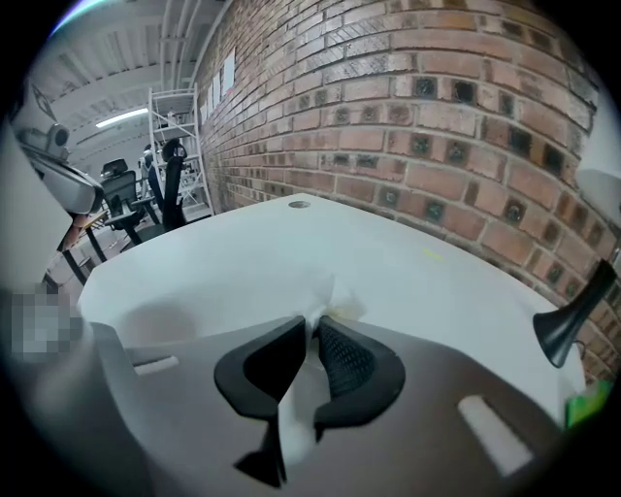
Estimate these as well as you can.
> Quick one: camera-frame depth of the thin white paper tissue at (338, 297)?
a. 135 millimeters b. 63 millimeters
a. 135 millimeters
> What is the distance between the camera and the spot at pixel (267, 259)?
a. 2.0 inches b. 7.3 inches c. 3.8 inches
b. 7.3 inches
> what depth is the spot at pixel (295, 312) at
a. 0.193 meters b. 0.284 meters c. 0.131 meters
c. 0.131 meters
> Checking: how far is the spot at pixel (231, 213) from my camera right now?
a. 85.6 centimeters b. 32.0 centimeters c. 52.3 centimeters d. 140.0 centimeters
b. 32.0 centimeters
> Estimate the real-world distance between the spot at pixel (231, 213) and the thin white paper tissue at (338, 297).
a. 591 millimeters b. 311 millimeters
b. 311 millimeters
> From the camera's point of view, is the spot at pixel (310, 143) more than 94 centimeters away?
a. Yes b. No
b. No
